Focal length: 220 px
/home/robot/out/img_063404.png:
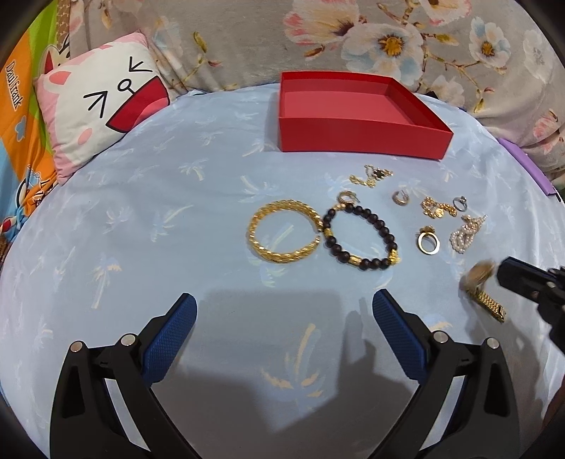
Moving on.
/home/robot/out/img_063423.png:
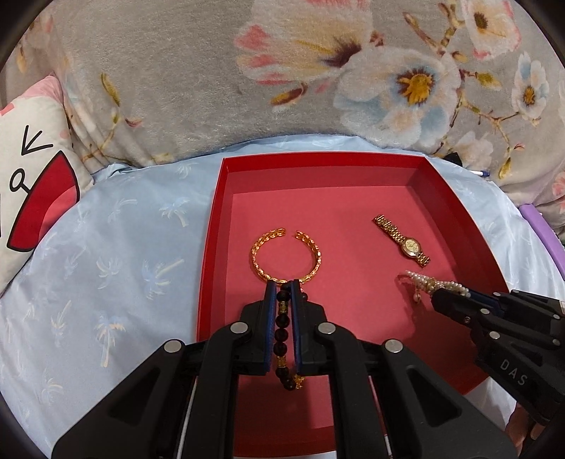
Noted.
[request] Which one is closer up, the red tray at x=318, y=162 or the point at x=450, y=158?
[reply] red tray at x=318, y=162
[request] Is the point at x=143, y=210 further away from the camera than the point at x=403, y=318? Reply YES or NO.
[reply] YES
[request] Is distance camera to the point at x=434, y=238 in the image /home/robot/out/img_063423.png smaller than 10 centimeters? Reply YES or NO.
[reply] NO
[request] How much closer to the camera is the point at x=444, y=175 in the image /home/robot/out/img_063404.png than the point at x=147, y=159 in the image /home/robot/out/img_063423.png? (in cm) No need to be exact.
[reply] 11
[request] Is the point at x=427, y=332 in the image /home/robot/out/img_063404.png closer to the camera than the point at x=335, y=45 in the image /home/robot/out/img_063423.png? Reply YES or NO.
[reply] YES
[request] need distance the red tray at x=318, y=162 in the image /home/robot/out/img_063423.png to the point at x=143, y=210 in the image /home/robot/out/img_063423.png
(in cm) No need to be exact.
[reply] 22
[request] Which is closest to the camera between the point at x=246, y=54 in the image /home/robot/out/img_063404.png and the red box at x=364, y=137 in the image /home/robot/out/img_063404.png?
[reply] red box at x=364, y=137 in the image /home/robot/out/img_063404.png
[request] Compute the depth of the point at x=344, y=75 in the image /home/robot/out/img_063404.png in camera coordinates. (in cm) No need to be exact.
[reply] 36
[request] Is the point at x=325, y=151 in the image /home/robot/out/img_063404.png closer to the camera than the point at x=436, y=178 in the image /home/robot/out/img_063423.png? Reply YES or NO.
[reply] NO
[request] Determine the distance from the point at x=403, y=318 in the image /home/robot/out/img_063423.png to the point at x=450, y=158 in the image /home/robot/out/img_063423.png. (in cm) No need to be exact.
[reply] 38
